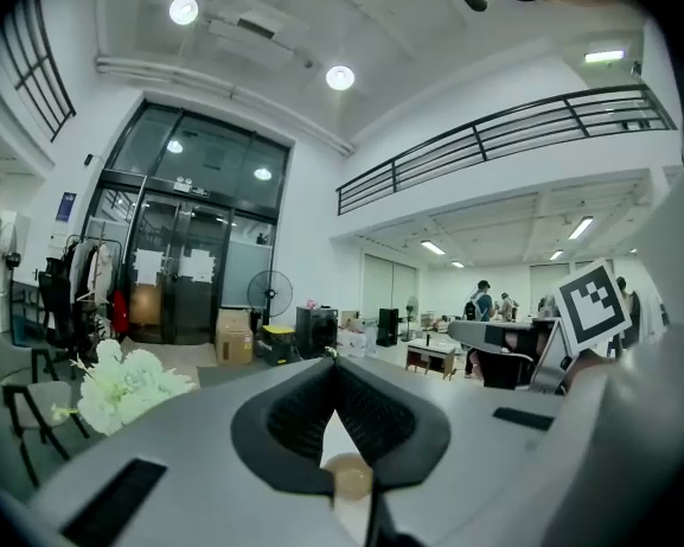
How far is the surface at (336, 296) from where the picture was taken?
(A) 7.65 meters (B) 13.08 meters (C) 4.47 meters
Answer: (C) 4.47 meters
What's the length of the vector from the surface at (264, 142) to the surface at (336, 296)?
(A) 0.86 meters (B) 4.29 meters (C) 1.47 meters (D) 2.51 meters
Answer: (B) 4.29 meters
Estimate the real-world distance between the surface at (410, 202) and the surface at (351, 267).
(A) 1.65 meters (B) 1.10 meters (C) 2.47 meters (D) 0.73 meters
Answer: (C) 2.47 meters
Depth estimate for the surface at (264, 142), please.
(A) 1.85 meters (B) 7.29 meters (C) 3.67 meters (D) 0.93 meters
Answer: (C) 3.67 meters
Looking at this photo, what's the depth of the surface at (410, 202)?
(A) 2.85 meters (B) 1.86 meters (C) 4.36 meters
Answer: (A) 2.85 meters
